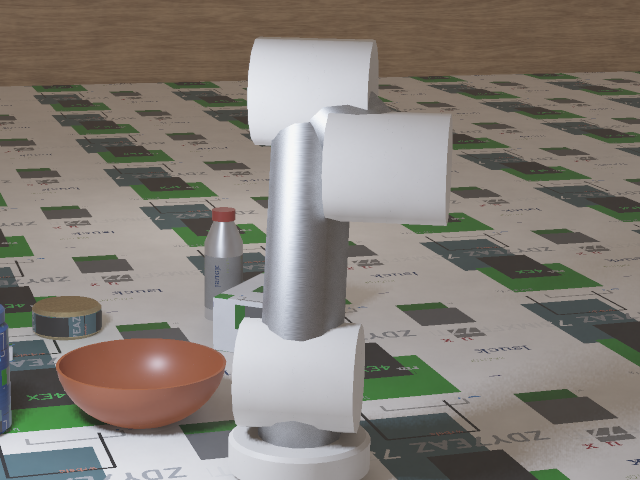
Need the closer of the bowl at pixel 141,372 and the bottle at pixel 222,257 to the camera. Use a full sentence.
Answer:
Looking at the bowl at pixel 141,372 and the bottle at pixel 222,257, what sits nearer the lens is the bowl.
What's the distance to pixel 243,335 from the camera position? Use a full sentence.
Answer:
The estimated depth of pixel 243,335 from the camera is 1.37 metres.
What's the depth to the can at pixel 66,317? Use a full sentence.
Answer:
The photo places the can at pixel 66,317 at a depth of 1.80 metres.
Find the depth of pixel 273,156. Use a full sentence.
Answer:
The scene depth at pixel 273,156 is 1.39 metres.
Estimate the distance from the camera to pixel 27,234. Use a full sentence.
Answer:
From the viewpoint of this photo, pixel 27,234 is 2.37 metres away.
